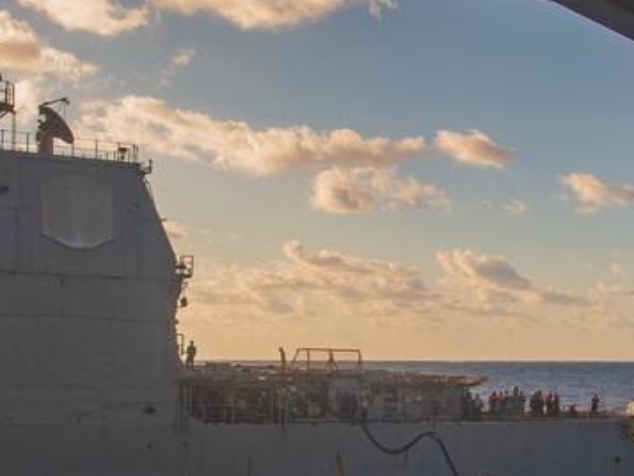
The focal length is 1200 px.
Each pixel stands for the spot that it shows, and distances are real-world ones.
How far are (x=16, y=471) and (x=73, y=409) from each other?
5.53ft

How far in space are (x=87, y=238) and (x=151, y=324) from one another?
2312 mm

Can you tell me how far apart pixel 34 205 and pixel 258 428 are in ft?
23.2

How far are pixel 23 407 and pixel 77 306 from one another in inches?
96.1

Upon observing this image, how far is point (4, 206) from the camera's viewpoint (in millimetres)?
26337

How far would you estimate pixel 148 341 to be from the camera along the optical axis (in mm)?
26909

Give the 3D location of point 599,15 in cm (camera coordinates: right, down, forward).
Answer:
(262, -207, 1095)

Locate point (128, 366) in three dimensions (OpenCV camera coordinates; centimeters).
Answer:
(-402, 280, 2648)

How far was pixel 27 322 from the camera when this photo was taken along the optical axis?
1014 inches

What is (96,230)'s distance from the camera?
27.0 metres

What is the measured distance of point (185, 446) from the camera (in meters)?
27.0

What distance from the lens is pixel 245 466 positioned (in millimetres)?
27861

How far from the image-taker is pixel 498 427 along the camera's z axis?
3172 cm

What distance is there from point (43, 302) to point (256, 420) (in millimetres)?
5843

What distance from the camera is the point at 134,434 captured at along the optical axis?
2642 cm

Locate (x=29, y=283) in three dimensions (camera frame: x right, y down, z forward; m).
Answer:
(-5.97, 0.97, 26.01)

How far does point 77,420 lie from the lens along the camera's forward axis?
84.7 ft
